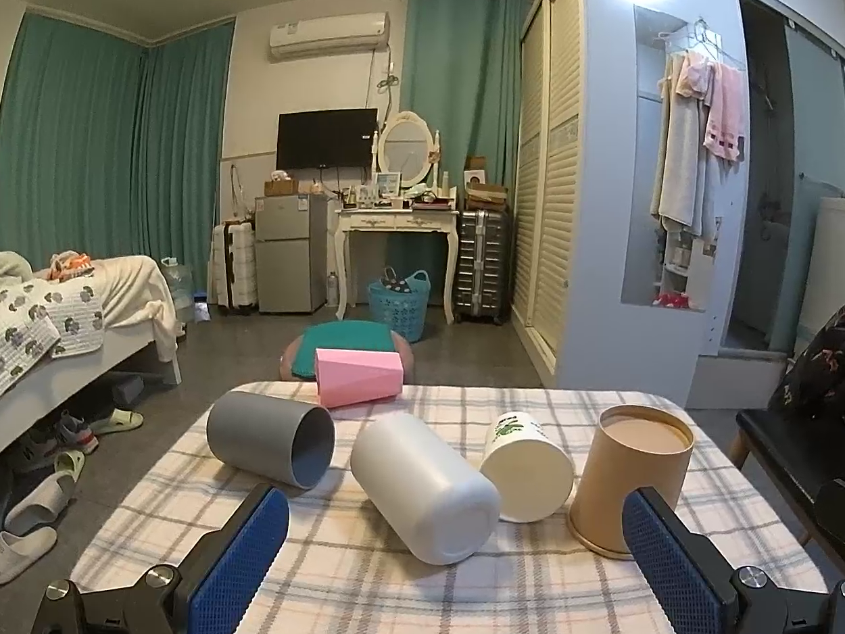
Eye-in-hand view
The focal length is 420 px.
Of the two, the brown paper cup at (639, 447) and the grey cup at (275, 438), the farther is the grey cup.
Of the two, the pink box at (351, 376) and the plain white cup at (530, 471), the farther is the pink box.
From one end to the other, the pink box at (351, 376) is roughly 0.099 m.
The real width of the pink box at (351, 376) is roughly 0.059 m.
